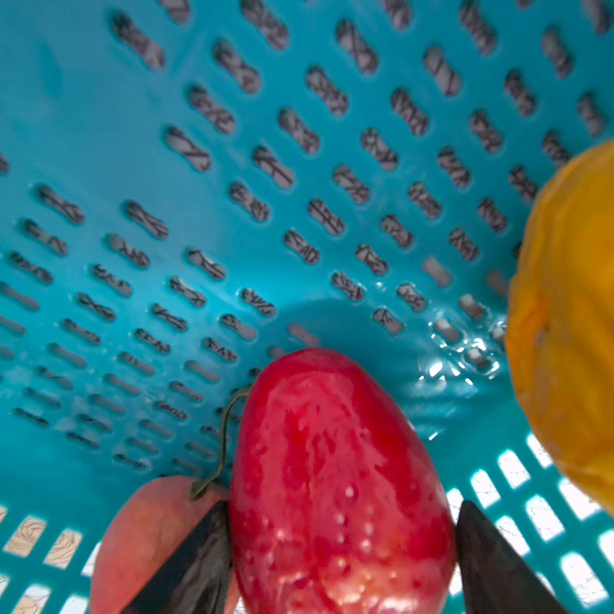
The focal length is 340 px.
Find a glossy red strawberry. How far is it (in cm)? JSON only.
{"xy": [342, 525], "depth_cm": 7.4}
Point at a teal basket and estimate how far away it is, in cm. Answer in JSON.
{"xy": [174, 190], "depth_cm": 7.5}
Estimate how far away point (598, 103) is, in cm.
7.4
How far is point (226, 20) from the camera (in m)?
0.062
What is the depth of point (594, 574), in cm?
8.4
